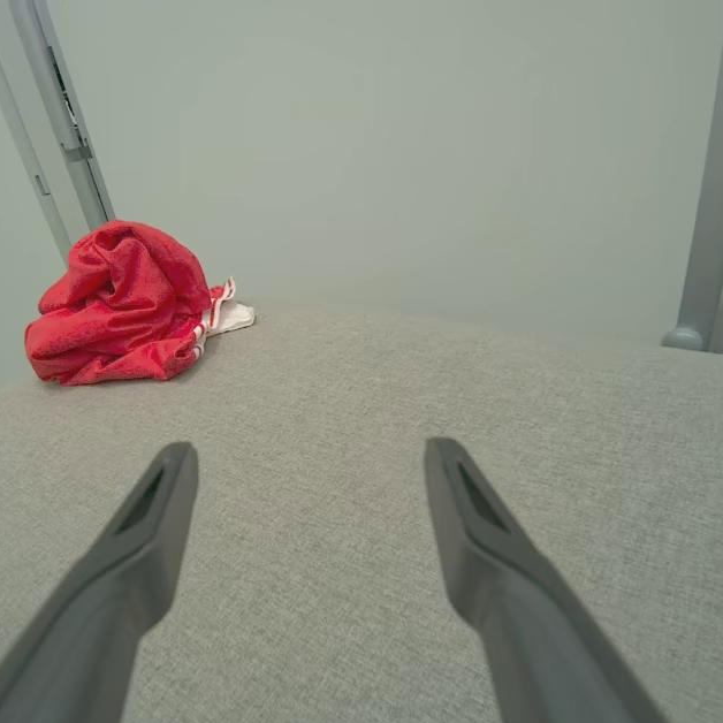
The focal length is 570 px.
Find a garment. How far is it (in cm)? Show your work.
Position in the image: (134, 306)
Opposite edges: (36, 371), (197, 259)
Span in pixels = sqrt((197 - 36)**2 + (371 - 259)**2) = 196 px
Physical span ~ 16.2 cm
Depth = focal length * physical span / span in pixels = 570 * 16.2 / 196 = 47.1 cm
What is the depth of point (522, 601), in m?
0.074
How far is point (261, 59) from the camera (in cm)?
77.6
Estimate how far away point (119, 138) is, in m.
1.017
